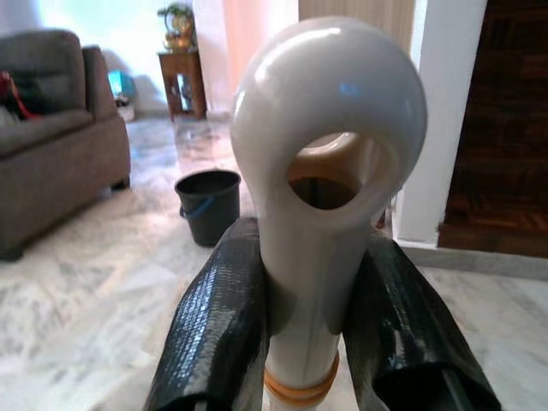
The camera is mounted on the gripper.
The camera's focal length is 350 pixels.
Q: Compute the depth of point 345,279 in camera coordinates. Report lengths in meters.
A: about 0.071 m
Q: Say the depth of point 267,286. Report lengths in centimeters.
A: about 7.1 cm
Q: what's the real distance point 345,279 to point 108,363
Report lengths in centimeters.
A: about 115.5 cm
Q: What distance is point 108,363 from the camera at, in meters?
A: about 1.006 m
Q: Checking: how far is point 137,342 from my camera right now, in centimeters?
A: about 106.4 cm
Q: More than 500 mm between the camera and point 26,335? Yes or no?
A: yes
